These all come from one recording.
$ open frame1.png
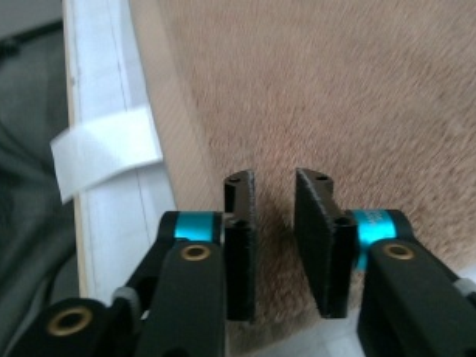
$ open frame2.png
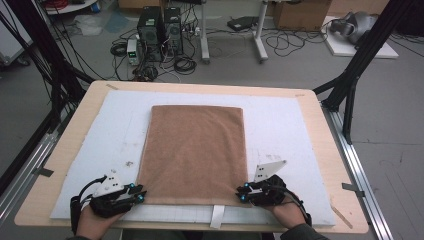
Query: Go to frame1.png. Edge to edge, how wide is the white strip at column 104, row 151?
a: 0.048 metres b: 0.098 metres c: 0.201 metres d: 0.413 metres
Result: a: 0.048 metres
